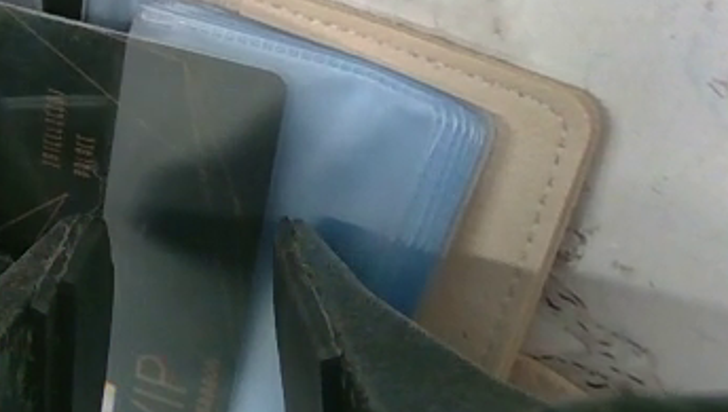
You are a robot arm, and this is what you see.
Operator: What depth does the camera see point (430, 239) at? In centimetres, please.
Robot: 13.9 centimetres
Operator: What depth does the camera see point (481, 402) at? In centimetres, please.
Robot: 7.9 centimetres
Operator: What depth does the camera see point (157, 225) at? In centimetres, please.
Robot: 15.7 centimetres
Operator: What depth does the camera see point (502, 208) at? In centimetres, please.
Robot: 13.7 centimetres
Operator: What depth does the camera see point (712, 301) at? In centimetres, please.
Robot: 12.8 centimetres
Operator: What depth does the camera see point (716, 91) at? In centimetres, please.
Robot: 12.0 centimetres
